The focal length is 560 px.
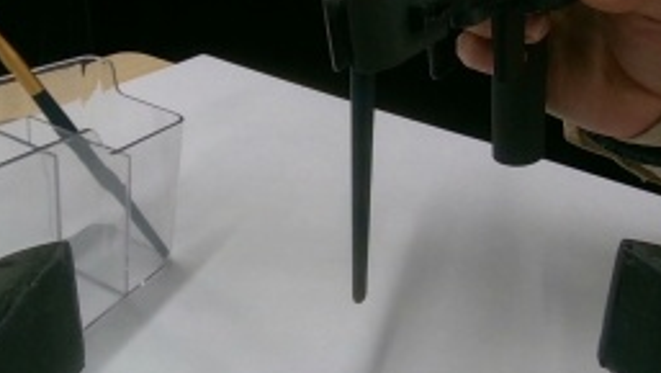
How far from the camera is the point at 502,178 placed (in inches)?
19.61

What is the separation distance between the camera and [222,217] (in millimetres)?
354

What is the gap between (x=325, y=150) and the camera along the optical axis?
1.560ft

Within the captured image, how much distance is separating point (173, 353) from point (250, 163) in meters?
0.21

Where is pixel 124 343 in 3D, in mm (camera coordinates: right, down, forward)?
(-94, 72, 244)

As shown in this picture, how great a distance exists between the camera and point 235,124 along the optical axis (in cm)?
48.7

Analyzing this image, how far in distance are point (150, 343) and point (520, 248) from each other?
0.26 metres

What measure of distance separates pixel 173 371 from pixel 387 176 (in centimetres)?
26.3

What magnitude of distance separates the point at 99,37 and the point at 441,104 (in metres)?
0.86

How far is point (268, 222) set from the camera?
361 mm

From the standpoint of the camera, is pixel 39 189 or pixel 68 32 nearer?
pixel 39 189

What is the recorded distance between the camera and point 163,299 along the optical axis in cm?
27.5

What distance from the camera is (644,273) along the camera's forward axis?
8.3 centimetres

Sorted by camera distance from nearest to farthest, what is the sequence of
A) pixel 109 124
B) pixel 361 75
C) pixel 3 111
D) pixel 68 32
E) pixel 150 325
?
pixel 361 75 < pixel 3 111 < pixel 150 325 < pixel 109 124 < pixel 68 32

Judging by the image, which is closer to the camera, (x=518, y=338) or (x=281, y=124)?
(x=518, y=338)

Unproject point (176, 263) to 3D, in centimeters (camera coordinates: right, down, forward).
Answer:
(-8.6, 4.3, 30.4)

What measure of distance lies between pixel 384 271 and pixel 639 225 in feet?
0.83

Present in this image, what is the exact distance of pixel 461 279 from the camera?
35.1 centimetres

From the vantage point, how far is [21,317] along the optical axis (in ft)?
0.21

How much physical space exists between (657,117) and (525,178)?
237 millimetres

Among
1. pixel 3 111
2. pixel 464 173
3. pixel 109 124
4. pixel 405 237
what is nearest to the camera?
pixel 3 111

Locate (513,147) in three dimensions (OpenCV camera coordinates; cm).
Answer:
(8.5, -1.8, 27.3)

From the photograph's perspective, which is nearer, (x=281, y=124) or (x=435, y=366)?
(x=435, y=366)
